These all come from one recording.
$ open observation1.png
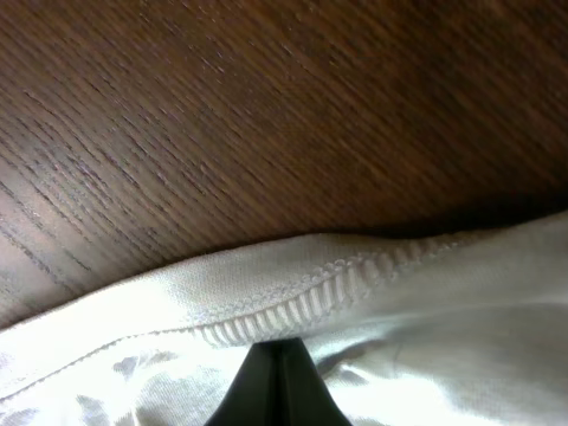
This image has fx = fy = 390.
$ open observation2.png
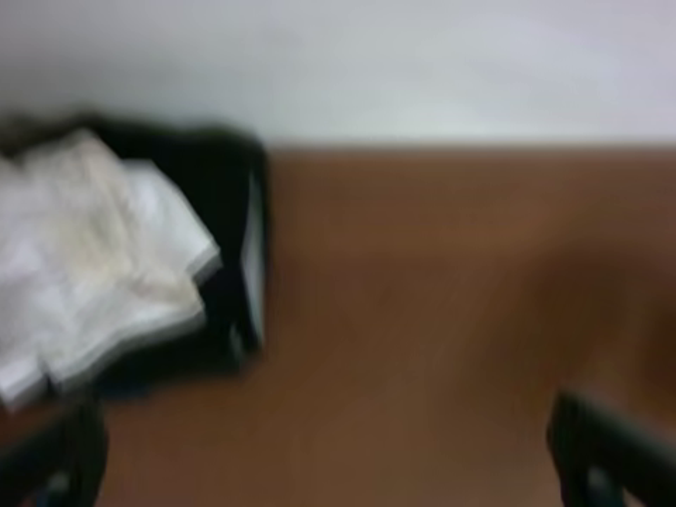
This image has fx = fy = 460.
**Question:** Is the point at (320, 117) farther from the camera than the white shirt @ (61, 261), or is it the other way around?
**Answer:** The point at (320, 117)

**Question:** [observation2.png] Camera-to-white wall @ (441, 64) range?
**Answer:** 46.9 centimeters

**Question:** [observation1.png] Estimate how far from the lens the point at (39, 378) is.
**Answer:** 11.5 centimeters

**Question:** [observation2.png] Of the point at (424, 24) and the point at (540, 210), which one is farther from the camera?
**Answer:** The point at (540, 210)

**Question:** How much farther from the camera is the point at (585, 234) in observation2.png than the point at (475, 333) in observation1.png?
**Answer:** 48.3 centimeters

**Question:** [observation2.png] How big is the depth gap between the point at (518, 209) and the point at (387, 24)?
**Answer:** 15.3 centimeters

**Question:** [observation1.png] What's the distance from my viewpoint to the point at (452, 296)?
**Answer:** 8.4 centimeters

